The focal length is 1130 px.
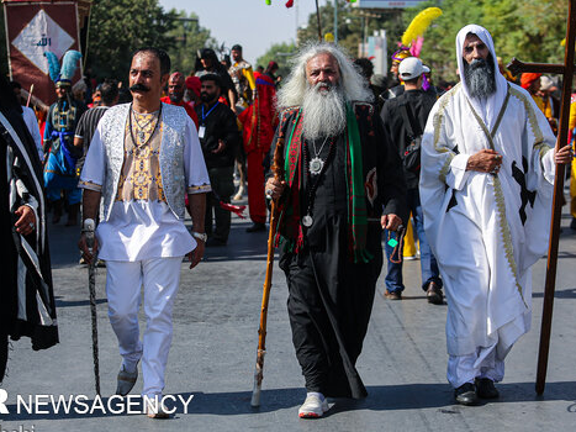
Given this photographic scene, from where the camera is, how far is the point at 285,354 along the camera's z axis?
25.6ft

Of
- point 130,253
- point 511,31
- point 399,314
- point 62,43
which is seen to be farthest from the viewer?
point 511,31

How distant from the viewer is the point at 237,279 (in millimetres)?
11328

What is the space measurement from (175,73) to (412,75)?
351 cm

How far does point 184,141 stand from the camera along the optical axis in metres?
6.55

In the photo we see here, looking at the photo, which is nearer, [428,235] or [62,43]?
[428,235]

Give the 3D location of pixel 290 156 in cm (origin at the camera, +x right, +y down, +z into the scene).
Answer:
(1, -35, 657)

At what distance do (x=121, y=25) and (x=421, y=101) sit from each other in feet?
143

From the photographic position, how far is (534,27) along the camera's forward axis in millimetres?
32577

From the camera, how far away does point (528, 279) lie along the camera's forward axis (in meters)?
6.94

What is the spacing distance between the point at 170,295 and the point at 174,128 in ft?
3.14

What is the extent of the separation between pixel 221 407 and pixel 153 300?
730mm

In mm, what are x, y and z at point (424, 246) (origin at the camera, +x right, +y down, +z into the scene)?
(1173, 259, 9765)

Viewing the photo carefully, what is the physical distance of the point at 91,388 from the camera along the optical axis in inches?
270

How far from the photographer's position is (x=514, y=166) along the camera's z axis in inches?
270

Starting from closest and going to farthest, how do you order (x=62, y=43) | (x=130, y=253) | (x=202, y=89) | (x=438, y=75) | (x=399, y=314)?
(x=130, y=253) → (x=399, y=314) → (x=202, y=89) → (x=62, y=43) → (x=438, y=75)

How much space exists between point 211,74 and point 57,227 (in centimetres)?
404

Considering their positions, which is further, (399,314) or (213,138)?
(213,138)

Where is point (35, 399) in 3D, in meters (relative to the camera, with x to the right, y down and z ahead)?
(-1.47, 1.07, 6.56)

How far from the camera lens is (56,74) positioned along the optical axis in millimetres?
17523

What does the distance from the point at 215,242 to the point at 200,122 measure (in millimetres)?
1494

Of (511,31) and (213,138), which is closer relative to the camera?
(213,138)

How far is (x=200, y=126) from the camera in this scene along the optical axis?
13.7 meters
